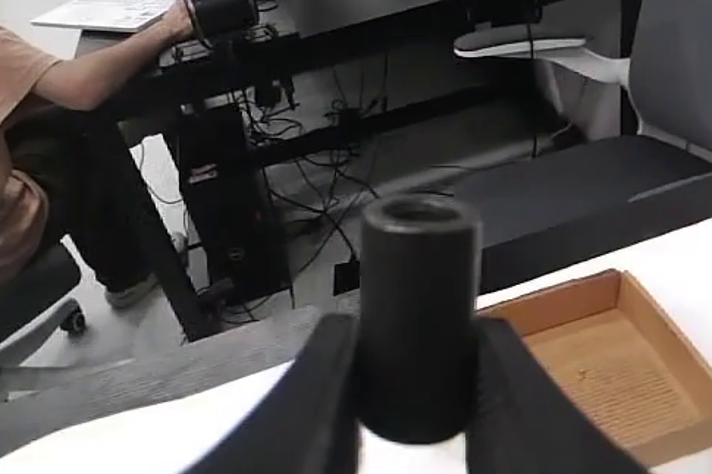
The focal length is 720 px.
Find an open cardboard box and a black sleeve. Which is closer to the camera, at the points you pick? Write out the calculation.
Open cardboard box: at (684, 367), depth: about 54.4 cm
Black sleeve: at (417, 295), depth: about 10.2 cm
Comparison: 10.2 < 54.4
Answer: black sleeve
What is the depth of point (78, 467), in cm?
58.8
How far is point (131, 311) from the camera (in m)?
1.900
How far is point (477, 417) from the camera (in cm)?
10.4
